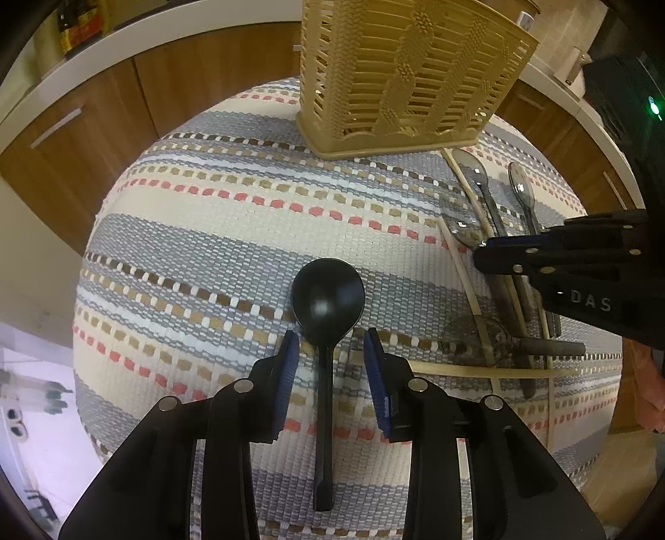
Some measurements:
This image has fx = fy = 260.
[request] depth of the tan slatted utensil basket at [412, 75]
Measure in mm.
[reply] 120 millimeters
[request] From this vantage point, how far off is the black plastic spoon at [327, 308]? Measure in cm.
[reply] 11.8 centimeters
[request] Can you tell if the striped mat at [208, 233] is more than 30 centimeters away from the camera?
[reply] no
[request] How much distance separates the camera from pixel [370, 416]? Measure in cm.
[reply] 12.1 centimeters
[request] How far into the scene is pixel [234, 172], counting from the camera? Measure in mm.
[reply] 167 millimeters
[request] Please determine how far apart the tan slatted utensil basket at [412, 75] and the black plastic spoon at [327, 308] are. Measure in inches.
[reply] 6.0 inches
